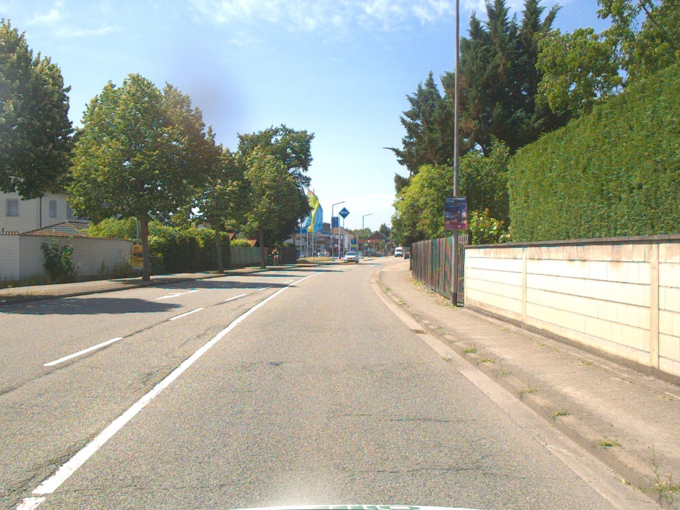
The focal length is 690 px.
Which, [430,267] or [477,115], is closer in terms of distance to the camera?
[430,267]

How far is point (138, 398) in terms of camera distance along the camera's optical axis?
703cm

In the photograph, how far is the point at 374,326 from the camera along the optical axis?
47.1 feet

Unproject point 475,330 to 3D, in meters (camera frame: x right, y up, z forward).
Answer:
(2.53, -1.34, 12.87)

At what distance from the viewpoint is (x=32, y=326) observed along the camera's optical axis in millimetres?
13265

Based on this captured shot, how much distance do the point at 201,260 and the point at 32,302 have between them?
1086 inches

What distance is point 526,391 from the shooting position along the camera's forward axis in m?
7.34

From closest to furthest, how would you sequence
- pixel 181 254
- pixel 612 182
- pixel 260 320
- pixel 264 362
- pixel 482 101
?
1. pixel 264 362
2. pixel 612 182
3. pixel 260 320
4. pixel 482 101
5. pixel 181 254

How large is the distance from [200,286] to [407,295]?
950cm

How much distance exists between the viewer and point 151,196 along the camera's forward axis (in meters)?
31.0

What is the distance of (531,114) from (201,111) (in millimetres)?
18034

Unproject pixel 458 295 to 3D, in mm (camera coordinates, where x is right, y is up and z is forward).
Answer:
(3411, -1106, 19859)

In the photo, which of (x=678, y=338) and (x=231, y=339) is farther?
(x=231, y=339)

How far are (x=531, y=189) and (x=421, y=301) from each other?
5.94 m

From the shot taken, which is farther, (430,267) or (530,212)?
(430,267)

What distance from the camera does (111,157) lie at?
2714 cm

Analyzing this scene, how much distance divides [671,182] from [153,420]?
6967 millimetres

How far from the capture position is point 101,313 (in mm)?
16142

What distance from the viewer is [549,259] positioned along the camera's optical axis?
11549 millimetres

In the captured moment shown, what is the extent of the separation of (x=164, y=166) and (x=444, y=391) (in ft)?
73.3

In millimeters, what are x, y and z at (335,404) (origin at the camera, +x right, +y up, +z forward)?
(-43, -1438, 6933)

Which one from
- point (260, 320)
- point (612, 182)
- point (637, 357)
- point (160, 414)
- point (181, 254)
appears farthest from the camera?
point (181, 254)

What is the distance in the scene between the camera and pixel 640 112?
32.5 feet
